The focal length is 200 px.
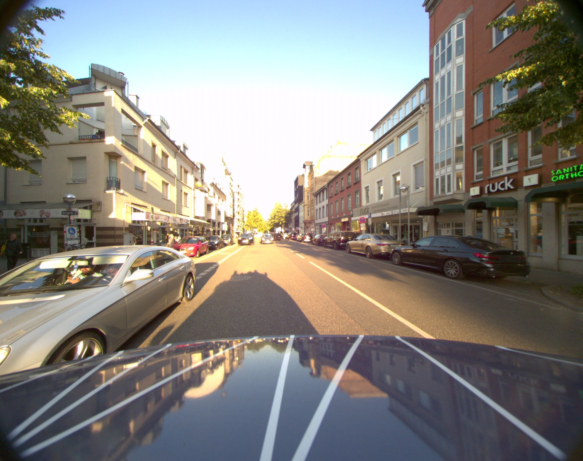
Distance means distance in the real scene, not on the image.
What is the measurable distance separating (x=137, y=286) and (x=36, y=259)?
18.5 meters

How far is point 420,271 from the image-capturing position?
879cm

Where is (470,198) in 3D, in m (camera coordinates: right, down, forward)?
(9.18, -1.76, 10.58)

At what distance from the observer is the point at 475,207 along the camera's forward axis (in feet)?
30.7

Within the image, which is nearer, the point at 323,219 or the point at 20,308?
the point at 20,308

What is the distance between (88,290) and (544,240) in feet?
44.7

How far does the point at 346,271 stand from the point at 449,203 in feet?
26.7

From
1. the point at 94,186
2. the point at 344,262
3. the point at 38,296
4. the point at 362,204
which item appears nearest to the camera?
the point at 38,296

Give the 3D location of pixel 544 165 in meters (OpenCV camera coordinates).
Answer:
(9.57, -2.56, 7.79)

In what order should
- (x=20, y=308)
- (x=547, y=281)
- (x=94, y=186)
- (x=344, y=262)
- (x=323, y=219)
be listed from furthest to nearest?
1. (x=323, y=219)
2. (x=94, y=186)
3. (x=344, y=262)
4. (x=547, y=281)
5. (x=20, y=308)

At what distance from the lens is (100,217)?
42.0ft

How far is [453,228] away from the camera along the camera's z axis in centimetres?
1179

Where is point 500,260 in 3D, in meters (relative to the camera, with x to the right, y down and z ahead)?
(6.03, 0.81, 5.94)

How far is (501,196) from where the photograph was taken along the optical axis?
30.1 feet

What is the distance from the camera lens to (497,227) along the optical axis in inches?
416

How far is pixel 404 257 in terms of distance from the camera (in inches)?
350

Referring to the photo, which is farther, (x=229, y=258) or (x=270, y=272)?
(x=229, y=258)

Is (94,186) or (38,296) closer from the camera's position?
(38,296)

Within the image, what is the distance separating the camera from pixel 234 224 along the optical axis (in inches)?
2463

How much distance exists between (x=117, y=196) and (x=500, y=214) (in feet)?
72.5

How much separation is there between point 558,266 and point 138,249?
22.9 metres

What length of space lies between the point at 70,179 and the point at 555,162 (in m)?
24.7

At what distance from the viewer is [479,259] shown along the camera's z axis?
5974mm
